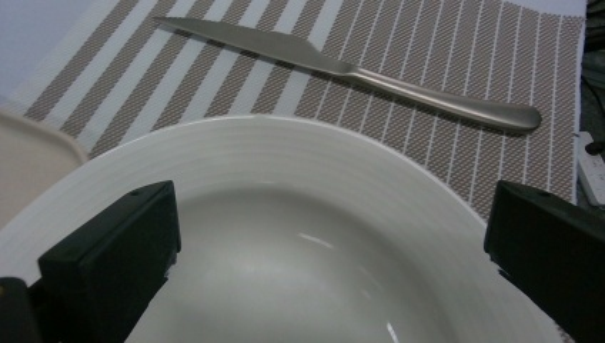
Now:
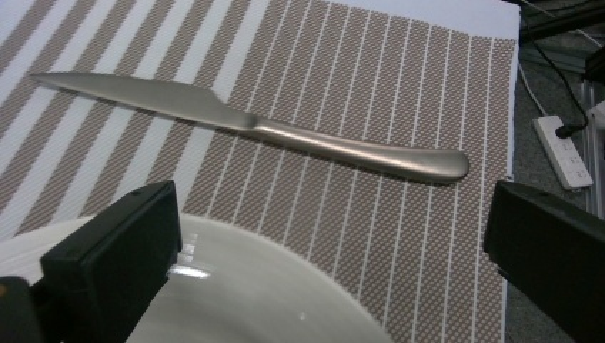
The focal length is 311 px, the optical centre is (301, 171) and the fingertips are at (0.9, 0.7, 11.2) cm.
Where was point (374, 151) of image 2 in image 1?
[452, 100]
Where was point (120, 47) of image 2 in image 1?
[226, 1]
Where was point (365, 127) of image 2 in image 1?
[444, 83]
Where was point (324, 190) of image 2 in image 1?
[408, 131]
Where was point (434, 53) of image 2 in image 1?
[505, 25]
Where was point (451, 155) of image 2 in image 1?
[523, 109]
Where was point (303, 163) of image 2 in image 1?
[388, 107]
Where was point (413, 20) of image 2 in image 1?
out of view
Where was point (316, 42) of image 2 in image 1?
[399, 5]
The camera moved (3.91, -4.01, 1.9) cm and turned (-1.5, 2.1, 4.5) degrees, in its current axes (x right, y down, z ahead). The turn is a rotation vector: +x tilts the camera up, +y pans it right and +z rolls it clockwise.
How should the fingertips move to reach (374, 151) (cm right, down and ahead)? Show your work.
Same point in image 1: (452, 100)
Lens distortion: small
Without the rotation = (452, 100) rotated by (1.5, -2.1, -4.5) degrees = (433, 82)
Disparity in y = 82 - 151 = -69 px
Pixels from centre = 82 - 171 = -89 px
Depth = (focal length × move down - pixels from centre × move ahead) / disparity = (311 × (-4.01) - (-89) × 1.9) / (-69) = (-1247.11 - (-169.1)) / (-69) = -1078.01 / (-69) = 15.6 cm
Right of the camera = (x - centre x) × depth / focal length = (374 - 301) × 15.6 / 311 = 3.7 cm
Down from the camera = (y - centre y) × depth / focal length = (151 - 171) × 15.6 / 311 = -1.0 cm
Offset = (right, down, depth) - fingertips = (3.7, -1.0, 15.6) - (0.9, 0.7, 11.2) = (2.8, -1.7, 4.4) cm
Between the fingers? no
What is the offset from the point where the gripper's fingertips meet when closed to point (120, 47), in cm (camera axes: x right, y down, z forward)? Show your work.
Same point in image 1: (226, 1)
Lens distortion: small
Without the rotation = (226, 1) rotated by (1.5, -2.1, -4.5) degrees = (199, -5)
Disparity in x = 199 - 120 = 79 px
Pixels from centre = 199 - 301 = -102 px
Depth = (focal length × move right - pixels from centre × move ahead) / disparity = (311 × 3.91 - (-102) × 1.9) / 79 = (1216.01 - (-193.8)) / 79 = 1409.81 / 79 = 17.8 cm
Right of the camera = (x - centre x) × depth / focal length = (120 - 301) × 17.8 / 311 = -10.4 cm
Down from the camera = (y - centre y) × depth / focal length = (47 - 171) × 17.8 / 311 = -7.1 cm
Offset = (right, down, depth) - fingertips = (-10.4, -7.1, 17.8) - (0.9, 0.7, 11.2) = (-11.3, -7.8, 6.6) cm
Between the fingers? no
